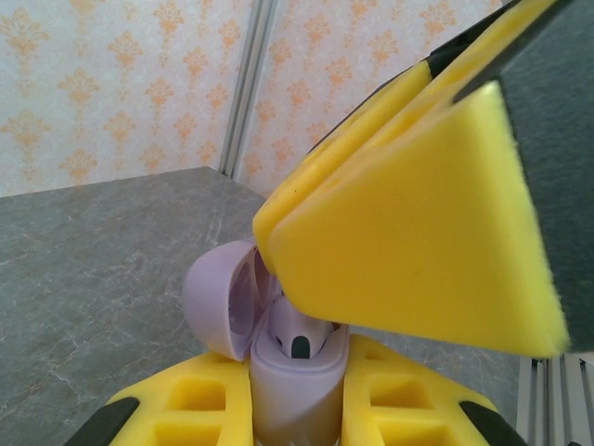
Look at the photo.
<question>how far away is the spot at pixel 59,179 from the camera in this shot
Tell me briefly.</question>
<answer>Estimated at 0.582 m.</answer>
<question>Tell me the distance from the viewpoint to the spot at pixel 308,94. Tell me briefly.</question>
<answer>Approximately 0.742 m.</answer>
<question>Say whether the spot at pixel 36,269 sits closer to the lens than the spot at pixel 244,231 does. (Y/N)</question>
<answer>Y.</answer>
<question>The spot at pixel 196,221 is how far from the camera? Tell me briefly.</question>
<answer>0.616 m from the camera.</answer>
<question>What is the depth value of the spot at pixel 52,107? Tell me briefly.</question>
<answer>I'd say 0.526 m.</answer>
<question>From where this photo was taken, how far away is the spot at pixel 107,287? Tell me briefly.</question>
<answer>That's 0.425 m.</answer>
